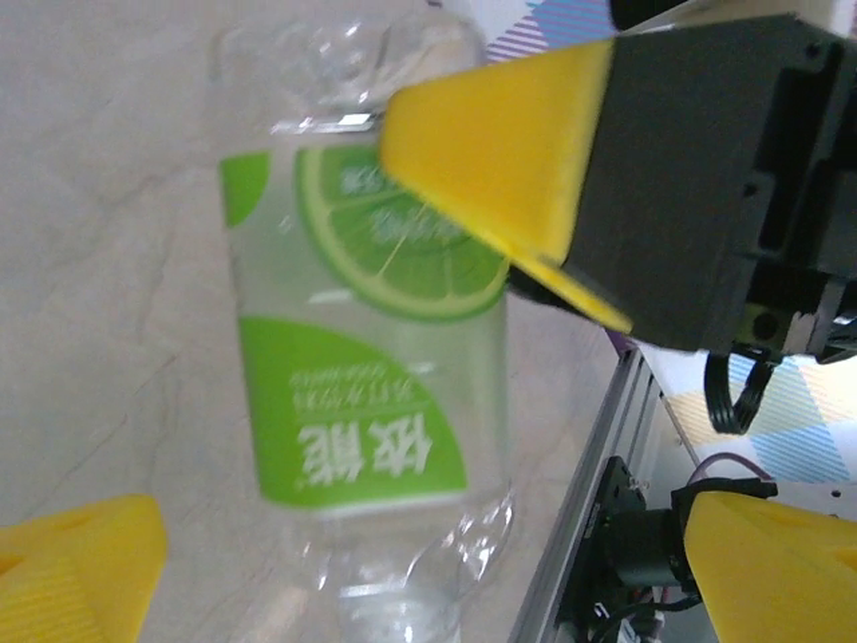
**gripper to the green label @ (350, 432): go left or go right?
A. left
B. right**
A

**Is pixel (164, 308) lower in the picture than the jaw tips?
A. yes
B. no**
B

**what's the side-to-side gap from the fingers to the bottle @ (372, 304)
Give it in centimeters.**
Left: 1 cm.

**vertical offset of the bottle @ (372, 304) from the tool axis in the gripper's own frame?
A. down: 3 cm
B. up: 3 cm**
B

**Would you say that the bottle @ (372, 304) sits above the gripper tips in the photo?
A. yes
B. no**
A

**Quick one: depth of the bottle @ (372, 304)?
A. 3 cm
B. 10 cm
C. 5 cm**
B

